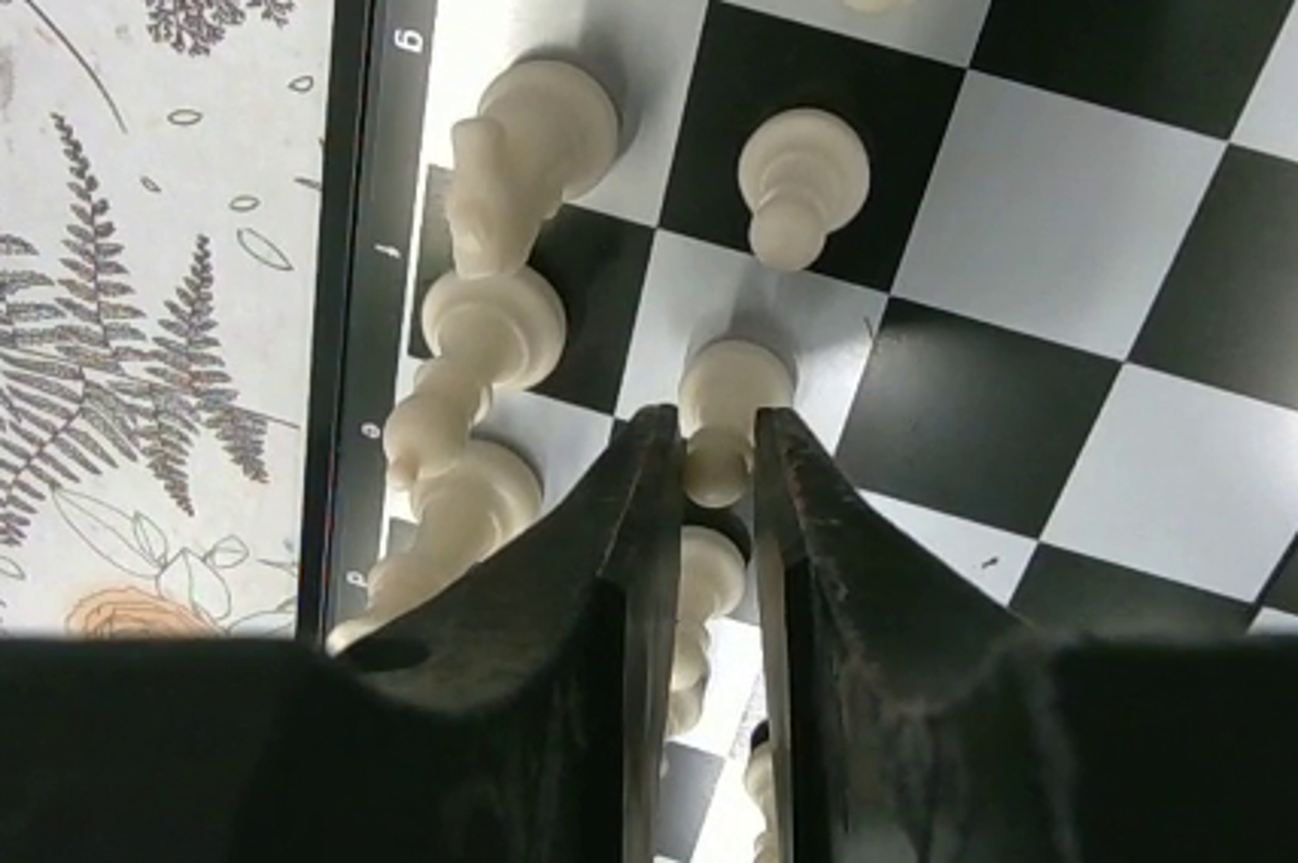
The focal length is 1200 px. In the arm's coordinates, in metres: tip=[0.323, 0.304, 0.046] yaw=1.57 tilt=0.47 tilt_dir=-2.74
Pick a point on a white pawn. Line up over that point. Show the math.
White pawn: at (804, 165)
Going straight down, the gripper lands at: (720, 413)
Offset right in the image ~ 0.010 m
Offset up in the image ~ 0.034 m
Image right, in the arm's axes = (cos(yaw), sin(yaw)) = (cos(1.57), sin(1.57)) = (0.001, 1.000)
Image up, in the arm's axes = (-sin(yaw), cos(yaw)) = (-1.000, 0.001)
Move = offset right * image right + offset up * image up = 0.010 * (0.001, 1.000) + 0.034 * (-1.000, 0.001) = (-0.034, 0.010) m
Target = tip + move = (0.323, 0.304) + (-0.034, 0.010) = (0.289, 0.314) m
Length of the move = sqrt((-0.034)**2 + 0.010**2) = 0.035 m
Lined up before the move (within 0.02 m)? 0.035 >= 0.02, so no
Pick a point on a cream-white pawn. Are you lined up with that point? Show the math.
Cream-white pawn: at (539, 144)
Going straight down, the gripper lands at: (720, 413)
Offset right in the image ~ -0.019 m
Offset up in the image ~ 0.038 m
Image right, in the arm's axes = (cos(yaw), sin(yaw)) = (cos(1.57), sin(1.57)) = (0.001, 1.000)
Image up, in the arm's axes = (-sin(yaw), cos(yaw)) = (-1.000, 0.001)
Move = offset right * image right + offset up * image up = -0.019 * (0.001, 1.000) + 0.038 * (-1.000, 0.001) = (-0.038, -0.019) m
Target = tip + move = (0.323, 0.304) + (-0.038, -0.019) = (0.285, 0.285) m
Length of the move = sqrt((-0.038)**2 + (-0.019)**2) = 0.042 m
Lined up (within 0.02 m)? 0.042 >= 0.02, so no
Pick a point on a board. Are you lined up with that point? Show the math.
Board: at (1247, 302)
Going straight down, the gripper lands at: (720, 413)
Offset right in the image ~ 0.065 m
Offset up in the image ~ 0.016 m
Image right, in the arm's axes = (cos(yaw), sin(yaw)) = (cos(1.57), sin(1.57)) = (0.001, 1.000)
Image up, in the arm's axes = (-sin(yaw), cos(yaw)) = (-1.000, 0.001)
Move = offset right * image right + offset up * image up = 0.065 * (0.001, 1.000) + 0.016 * (-1.000, 0.001) = (-0.016, 0.065) m
Target = tip + move = (0.323, 0.304) + (-0.016, 0.065) = (0.307, 0.369) m
Length of the move = sqrt((-0.016)**2 + 0.065**2) = 0.067 m
Lined up (within 0.02 m)? 0.067 >= 0.02, so no
